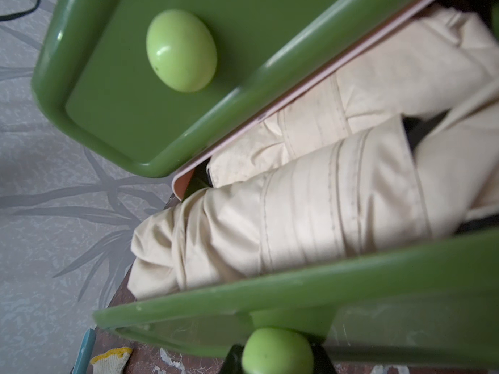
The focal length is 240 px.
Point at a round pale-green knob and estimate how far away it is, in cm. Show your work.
Position in the image: (180, 48)
Endpoints: (149, 61), (213, 40)
Apparent size = √((213 − 149)² + (61 − 40)²) = 67 px
True size ≈ 2.4 cm
Depth = focal length × true size ÷ apparent size = 240 × 2.4 ÷ 67 = 8.6 cm
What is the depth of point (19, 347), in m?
0.51
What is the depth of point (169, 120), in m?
0.12
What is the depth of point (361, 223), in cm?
6.3
